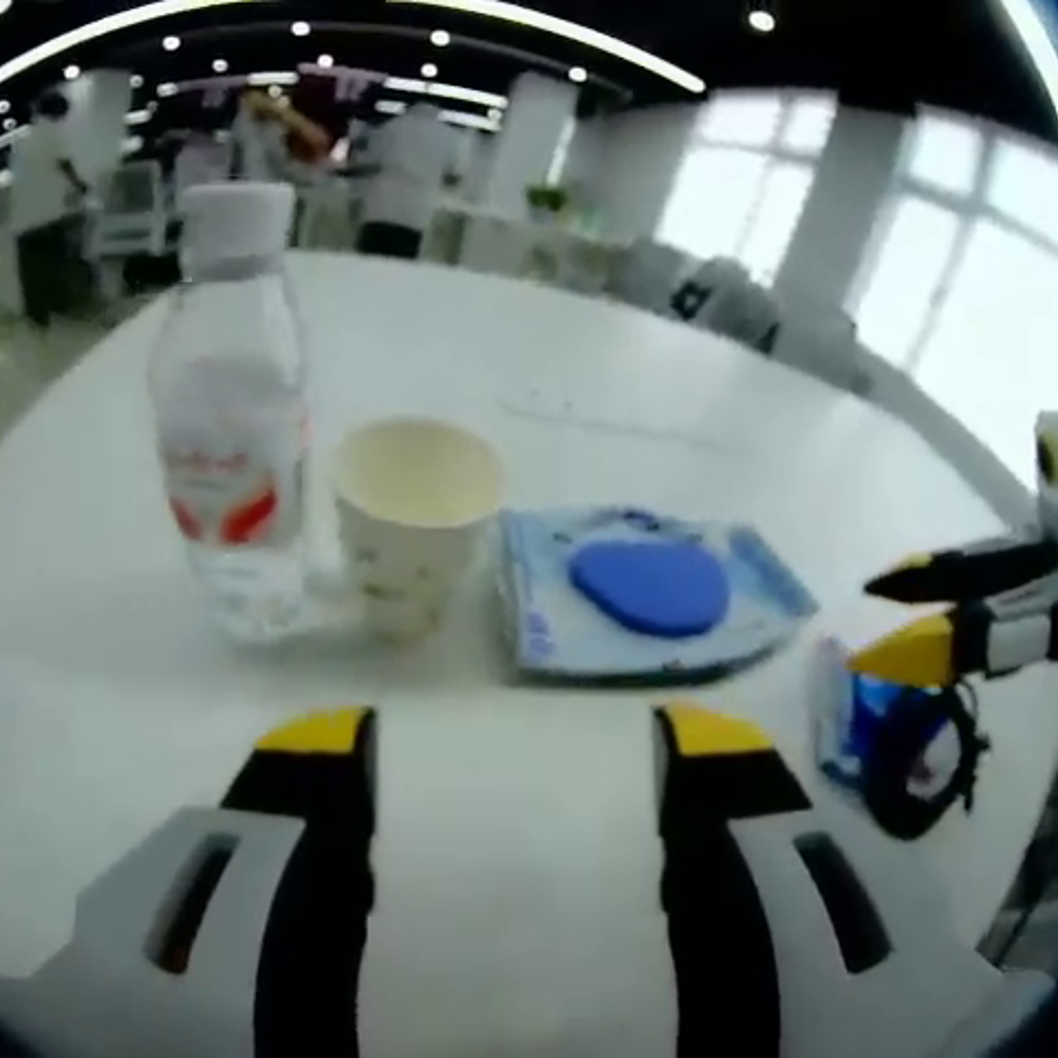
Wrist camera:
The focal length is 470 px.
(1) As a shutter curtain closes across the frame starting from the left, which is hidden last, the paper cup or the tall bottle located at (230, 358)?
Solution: the paper cup
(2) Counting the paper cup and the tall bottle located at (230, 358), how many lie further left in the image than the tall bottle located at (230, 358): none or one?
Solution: none
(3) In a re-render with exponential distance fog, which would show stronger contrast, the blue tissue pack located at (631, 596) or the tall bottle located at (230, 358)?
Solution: the tall bottle
